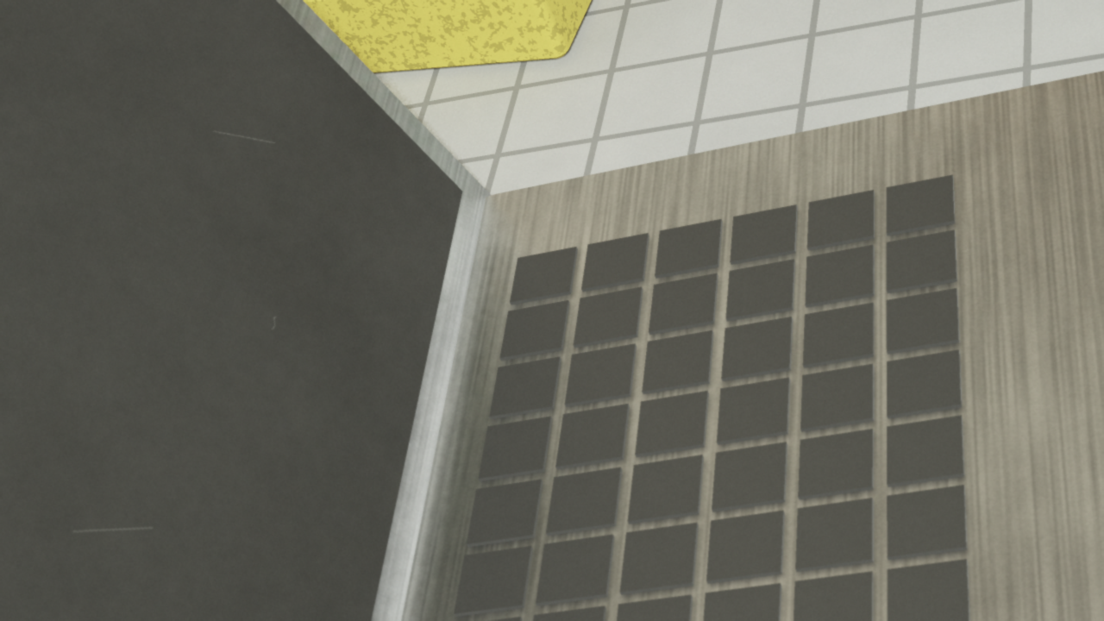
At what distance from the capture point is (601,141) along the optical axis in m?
0.560

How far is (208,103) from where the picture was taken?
0.456 m

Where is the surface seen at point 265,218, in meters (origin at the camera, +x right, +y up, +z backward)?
(-0.064, 0.021, -0.457)

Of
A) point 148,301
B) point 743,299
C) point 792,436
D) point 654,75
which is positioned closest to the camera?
point 148,301

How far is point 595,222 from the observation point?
0.517 m

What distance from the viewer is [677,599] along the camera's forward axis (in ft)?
1.378

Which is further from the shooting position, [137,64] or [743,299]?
[743,299]

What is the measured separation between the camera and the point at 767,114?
54.2cm

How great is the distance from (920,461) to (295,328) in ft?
0.457

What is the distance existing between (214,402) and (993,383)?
16.4 cm

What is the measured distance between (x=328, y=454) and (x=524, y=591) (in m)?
0.052

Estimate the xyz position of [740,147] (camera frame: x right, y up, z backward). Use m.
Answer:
(0.048, 0.042, -0.517)

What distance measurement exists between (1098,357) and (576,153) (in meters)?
0.179

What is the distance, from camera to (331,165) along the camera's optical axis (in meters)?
0.486

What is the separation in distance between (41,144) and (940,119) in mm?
217

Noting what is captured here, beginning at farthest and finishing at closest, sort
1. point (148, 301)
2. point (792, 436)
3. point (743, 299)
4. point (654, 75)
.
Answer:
1. point (654, 75)
2. point (743, 299)
3. point (792, 436)
4. point (148, 301)

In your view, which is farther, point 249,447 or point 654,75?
point 654,75

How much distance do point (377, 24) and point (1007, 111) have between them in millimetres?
202

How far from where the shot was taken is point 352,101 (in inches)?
19.84

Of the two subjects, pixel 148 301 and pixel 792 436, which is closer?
pixel 148 301

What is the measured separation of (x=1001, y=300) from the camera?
44.8 cm

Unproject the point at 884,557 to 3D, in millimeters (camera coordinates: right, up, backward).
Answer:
(67, -50, -410)

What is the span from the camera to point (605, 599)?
0.428 metres
